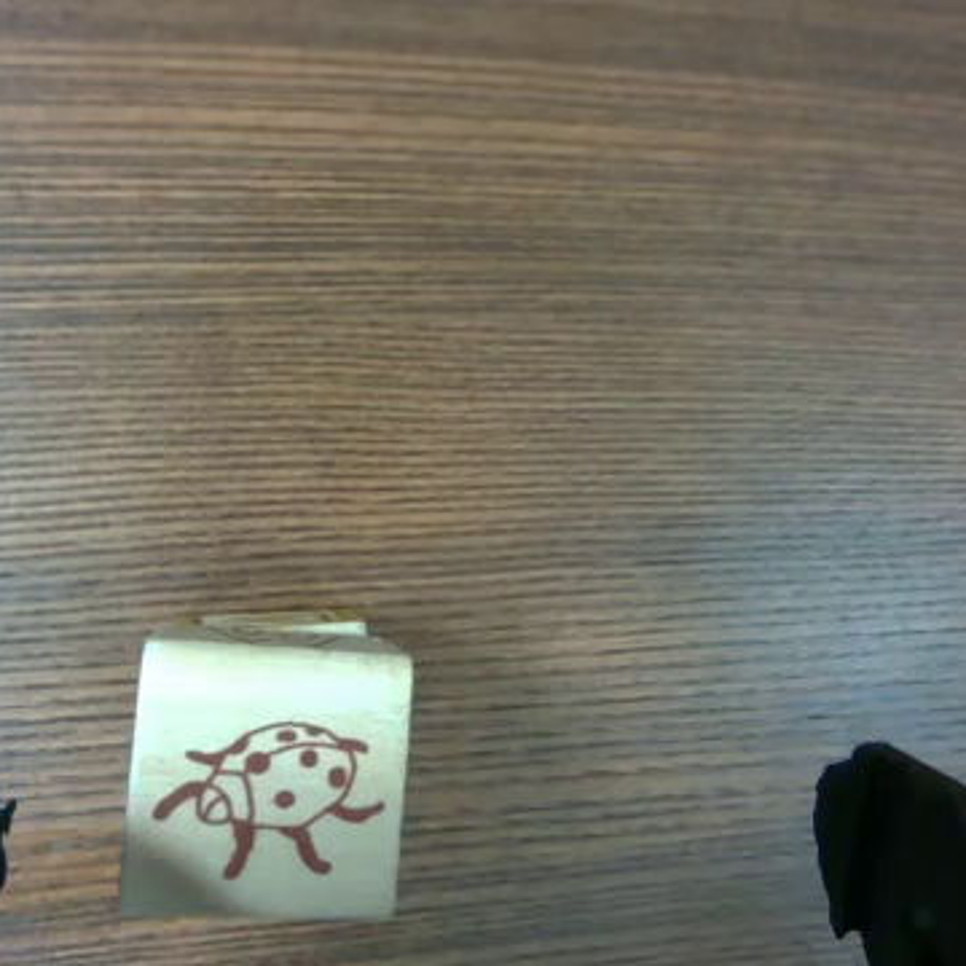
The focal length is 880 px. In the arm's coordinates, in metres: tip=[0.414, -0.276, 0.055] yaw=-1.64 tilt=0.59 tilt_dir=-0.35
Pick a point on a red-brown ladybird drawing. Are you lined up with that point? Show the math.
Red-brown ladybird drawing: at (275, 809)
Where the gripper would land: (409, 786)
Error right in the image ≈ -0.015 m
Error up in the image ≈ -0.002 m
Image right, in the arm's axes = (cos(yaw), sin(yaw)) = (cos(-1.64), sin(-1.64)) = (-0.069, -0.998)
Image up, in the arm's axes = (-sin(yaw), cos(yaw)) = (0.998, -0.069)
Move = error right × image right + error up × image up = -0.015 × (-0.069, -0.998) + (-0.002) × (0.998, -0.069) = (-0.001, 0.015) m
Goal = tip + move = (0.414, -0.276) + (-0.001, 0.015) = (0.413, -0.261) m
Distance to move = √((-0.001)² + 0.015²) = 0.015 m
Lined up (within 0.02 m)? 0.015 < 0.02, so yes
